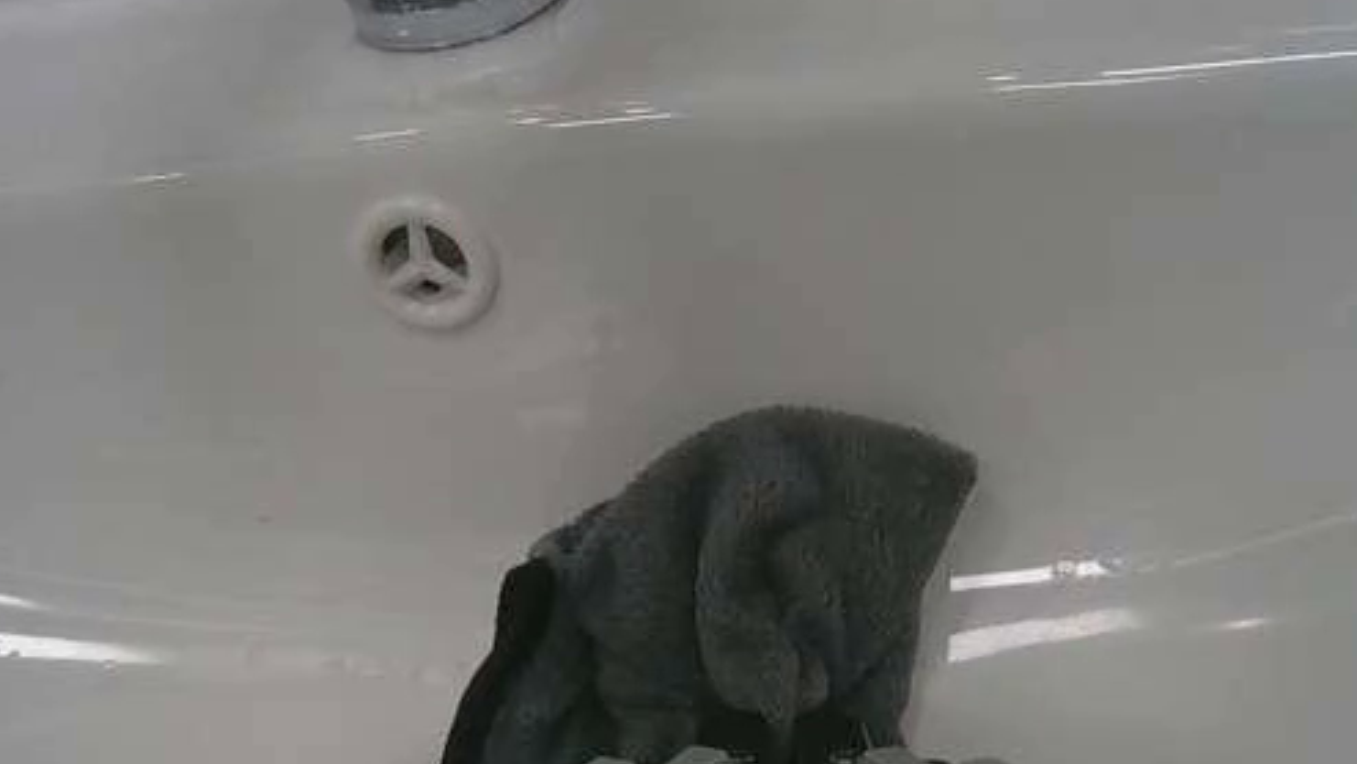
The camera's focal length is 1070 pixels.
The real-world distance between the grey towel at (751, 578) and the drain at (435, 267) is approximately 0.084 metres.
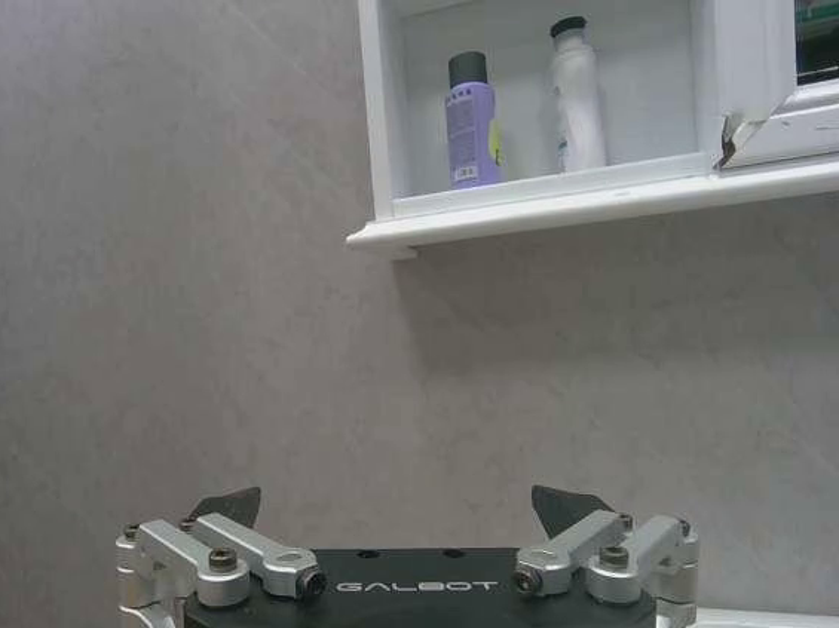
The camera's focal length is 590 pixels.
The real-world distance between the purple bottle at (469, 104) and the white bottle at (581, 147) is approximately 0.104 metres.
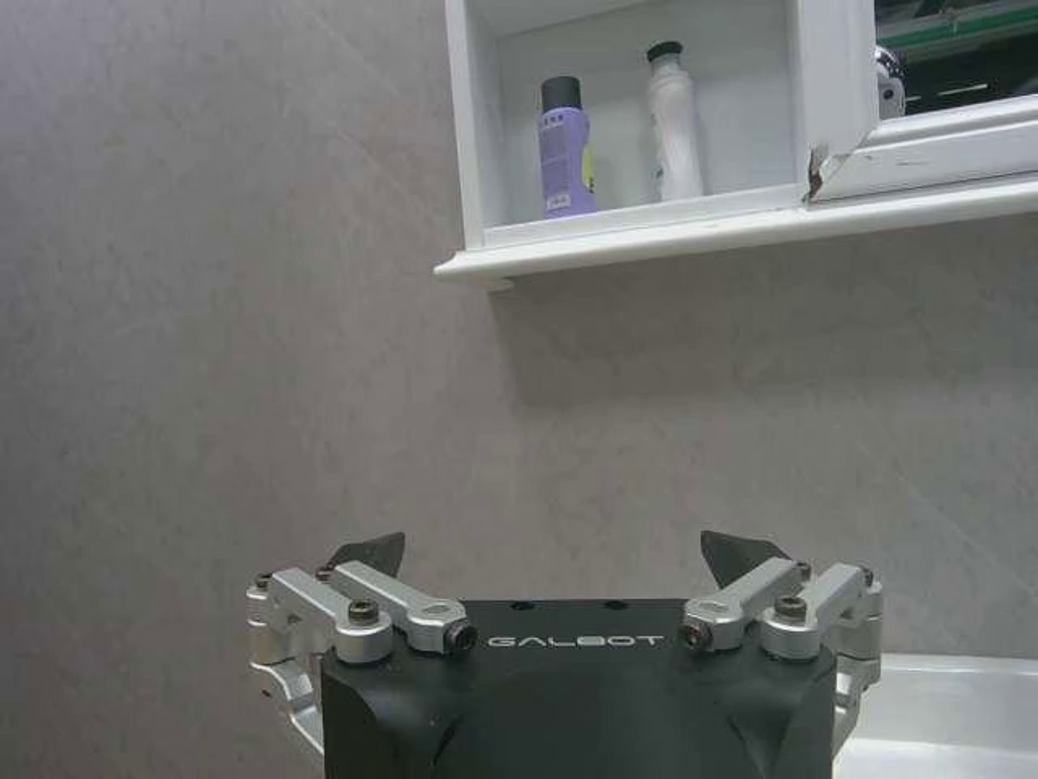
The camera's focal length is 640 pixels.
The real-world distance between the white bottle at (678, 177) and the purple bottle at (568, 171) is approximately 0.095 metres.
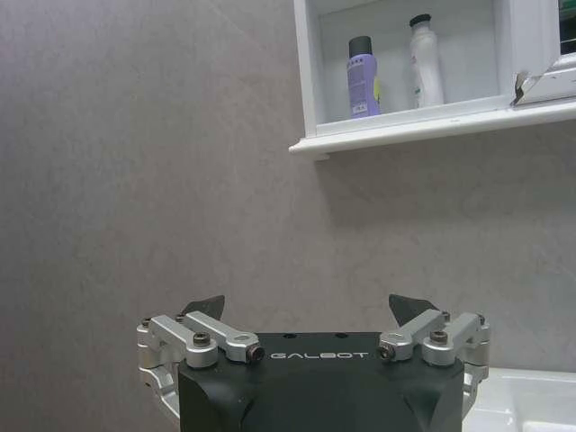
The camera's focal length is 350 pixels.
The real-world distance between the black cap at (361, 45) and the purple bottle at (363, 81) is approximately 0.052 metres.
